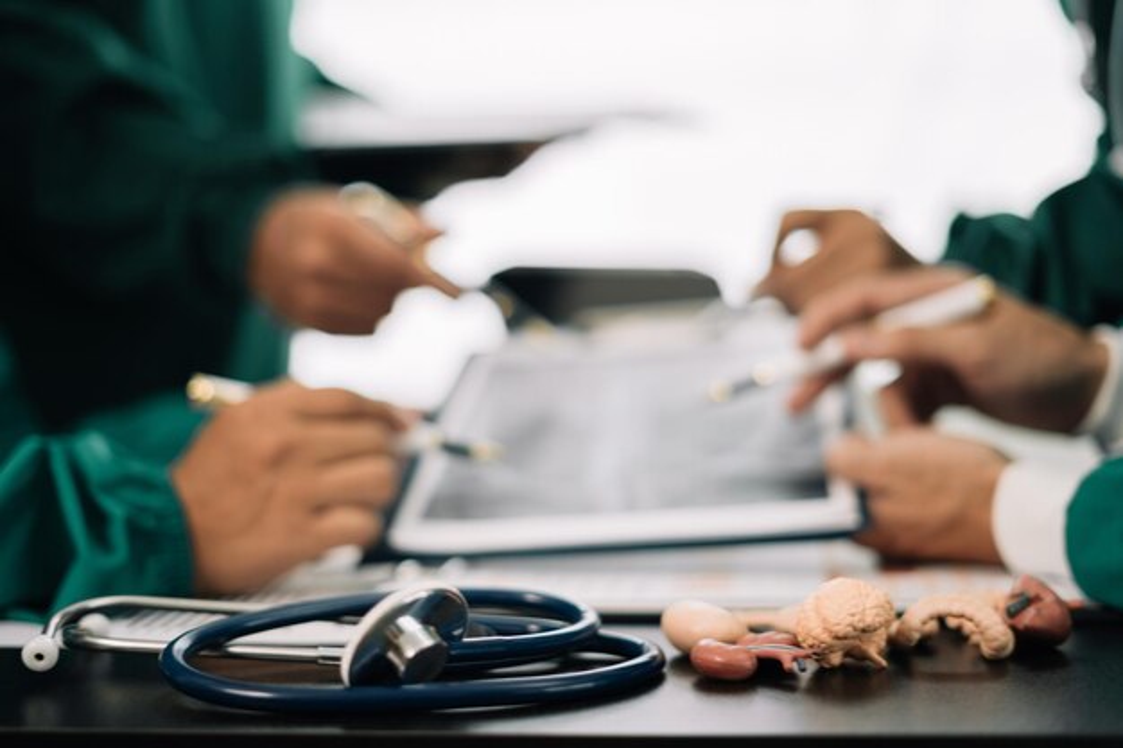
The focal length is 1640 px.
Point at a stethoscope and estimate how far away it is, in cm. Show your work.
Position in the image: (383, 650)
Endpoints: (27, 644), (662, 655)
Span in pixels = √((662 - 27)² + (655 - 644)²) = 635 px
True span ≈ 30.6 cm
Depth = focal length × true span / span in pixels = 1640 × 30.6 / 635 = 79.0 cm
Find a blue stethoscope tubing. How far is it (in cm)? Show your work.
Position in the image: (461, 661)
Endpoints: (160, 668), (662, 653)
Span in pixels = √((662 - 160)² + (668 - 653)²) = 502 px
True span ≈ 24.3 cm
Depth = focal length × true span / span in pixels = 1640 × 24.3 / 502 = 79.4 cm
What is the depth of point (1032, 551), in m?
1.044
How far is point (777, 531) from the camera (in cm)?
107.1
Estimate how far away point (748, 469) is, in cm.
118.1
